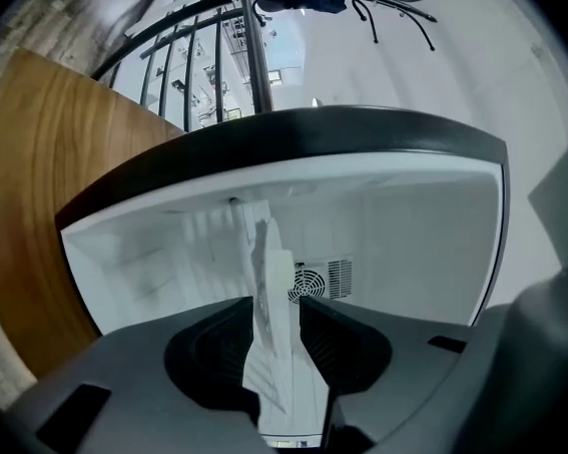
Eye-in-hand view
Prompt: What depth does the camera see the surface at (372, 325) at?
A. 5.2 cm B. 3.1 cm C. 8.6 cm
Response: A

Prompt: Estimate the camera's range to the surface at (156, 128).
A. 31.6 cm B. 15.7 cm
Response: A

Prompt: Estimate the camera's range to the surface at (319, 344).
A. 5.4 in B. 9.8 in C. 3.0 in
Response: C

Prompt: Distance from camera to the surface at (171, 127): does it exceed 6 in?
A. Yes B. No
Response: A

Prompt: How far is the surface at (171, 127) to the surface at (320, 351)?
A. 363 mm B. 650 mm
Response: B

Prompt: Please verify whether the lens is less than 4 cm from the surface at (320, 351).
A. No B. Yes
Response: A

